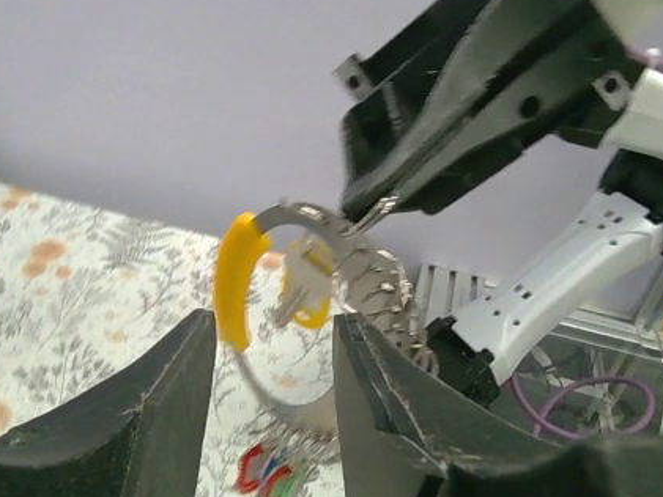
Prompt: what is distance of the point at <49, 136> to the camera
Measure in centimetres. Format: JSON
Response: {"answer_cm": 90.4}

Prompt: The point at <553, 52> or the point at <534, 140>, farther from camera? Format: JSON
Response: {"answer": "point at <534, 140>"}

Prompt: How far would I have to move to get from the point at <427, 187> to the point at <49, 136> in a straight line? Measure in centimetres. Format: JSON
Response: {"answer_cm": 80.8}

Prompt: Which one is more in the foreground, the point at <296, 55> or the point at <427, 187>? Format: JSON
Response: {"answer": "point at <427, 187>"}

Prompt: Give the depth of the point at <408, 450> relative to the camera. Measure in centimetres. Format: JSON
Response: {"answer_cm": 7.1}

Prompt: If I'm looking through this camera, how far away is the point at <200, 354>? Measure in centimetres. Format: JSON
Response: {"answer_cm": 11.9}

